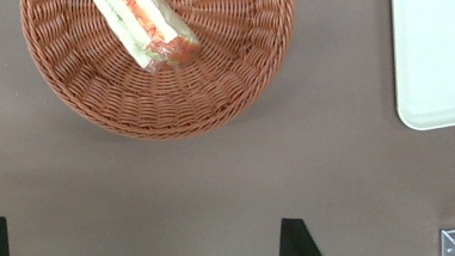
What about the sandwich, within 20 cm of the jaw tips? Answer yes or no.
No.

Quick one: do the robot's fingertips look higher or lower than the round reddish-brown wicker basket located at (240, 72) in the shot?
Lower.

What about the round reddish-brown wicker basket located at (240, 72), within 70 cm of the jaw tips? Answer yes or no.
Yes.

